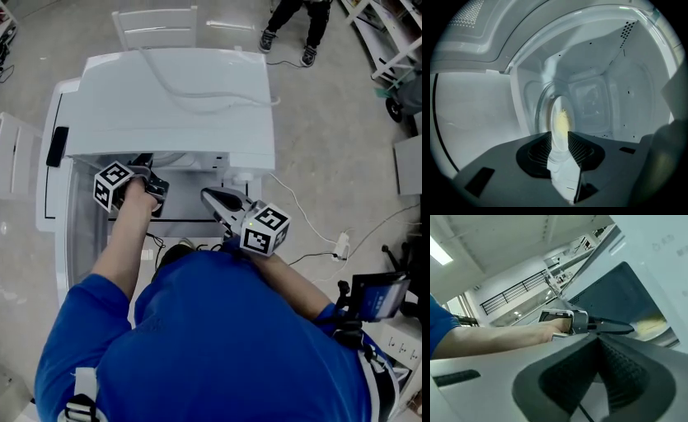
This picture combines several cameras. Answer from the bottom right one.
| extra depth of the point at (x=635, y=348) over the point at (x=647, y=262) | 2 cm |
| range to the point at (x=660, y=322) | 23 cm |
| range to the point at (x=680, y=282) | 5 cm |
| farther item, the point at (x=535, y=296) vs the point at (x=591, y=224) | the point at (x=535, y=296) |
